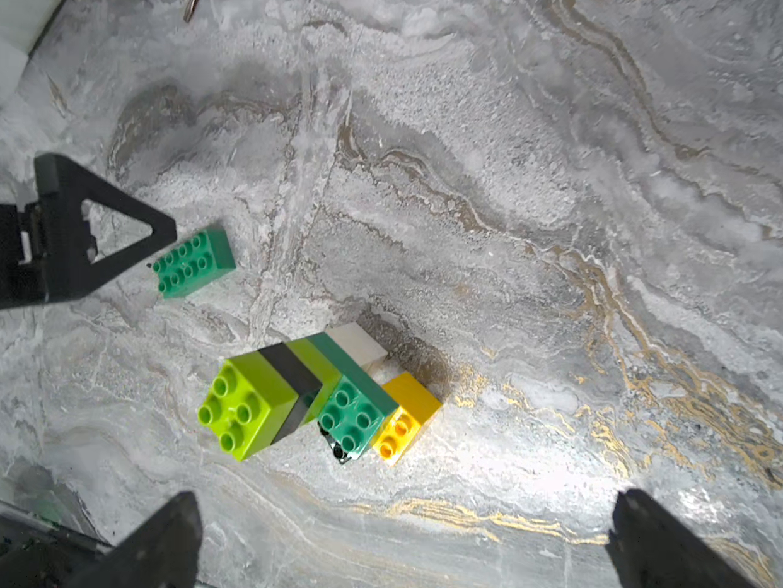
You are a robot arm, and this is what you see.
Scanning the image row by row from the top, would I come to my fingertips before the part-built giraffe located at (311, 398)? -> No.
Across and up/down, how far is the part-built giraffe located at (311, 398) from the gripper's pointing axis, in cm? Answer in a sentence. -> To line the gripper up with the part-built giraffe located at (311, 398) in its own frame, it should move 5.3cm left and 5.8cm down.
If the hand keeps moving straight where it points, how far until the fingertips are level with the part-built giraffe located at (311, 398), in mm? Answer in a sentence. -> Projected onto the approach axis, the distance from the fingertips to the part-built giraffe located at (311, 398) comes to 100mm.
